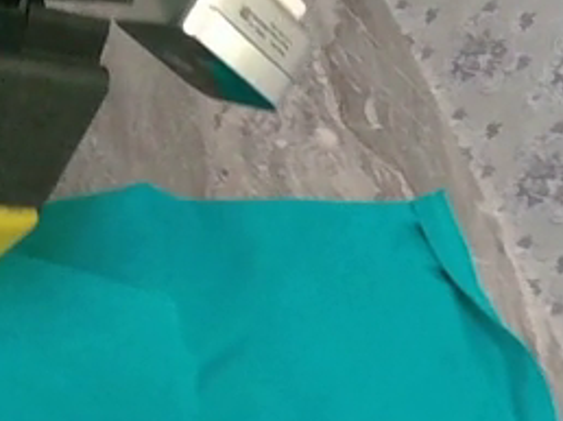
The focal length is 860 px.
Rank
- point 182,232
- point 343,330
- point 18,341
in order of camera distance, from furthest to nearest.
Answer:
point 343,330, point 182,232, point 18,341

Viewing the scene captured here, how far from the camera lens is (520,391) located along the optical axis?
18.48 inches

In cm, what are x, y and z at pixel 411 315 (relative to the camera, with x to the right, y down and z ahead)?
(6.7, 5.4, 44.4)

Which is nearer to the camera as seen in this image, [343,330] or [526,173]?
[343,330]

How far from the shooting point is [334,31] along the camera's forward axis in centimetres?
58.6

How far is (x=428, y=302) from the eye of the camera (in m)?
0.462

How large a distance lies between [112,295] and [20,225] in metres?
0.065

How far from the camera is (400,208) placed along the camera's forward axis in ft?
1.611

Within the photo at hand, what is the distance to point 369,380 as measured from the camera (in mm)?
388

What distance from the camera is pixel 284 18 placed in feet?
0.772

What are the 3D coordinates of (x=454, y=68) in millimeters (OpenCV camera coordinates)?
(139, -114, 681)

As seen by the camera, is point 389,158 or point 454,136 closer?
point 389,158

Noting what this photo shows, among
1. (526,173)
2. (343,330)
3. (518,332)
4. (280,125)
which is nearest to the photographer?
(343,330)

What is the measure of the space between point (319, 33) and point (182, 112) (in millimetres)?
183

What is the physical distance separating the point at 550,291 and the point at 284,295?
29.6cm

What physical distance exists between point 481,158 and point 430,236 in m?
0.187

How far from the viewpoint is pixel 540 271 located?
24.31 inches

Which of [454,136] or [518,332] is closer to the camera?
[518,332]

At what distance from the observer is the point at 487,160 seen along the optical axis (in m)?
0.654

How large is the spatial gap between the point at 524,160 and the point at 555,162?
24 mm

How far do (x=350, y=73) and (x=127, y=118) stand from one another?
22.1 centimetres

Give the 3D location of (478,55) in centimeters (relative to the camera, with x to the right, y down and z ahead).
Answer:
(15.5, -12.2, 66.8)

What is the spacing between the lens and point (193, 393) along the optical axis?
25.6 centimetres
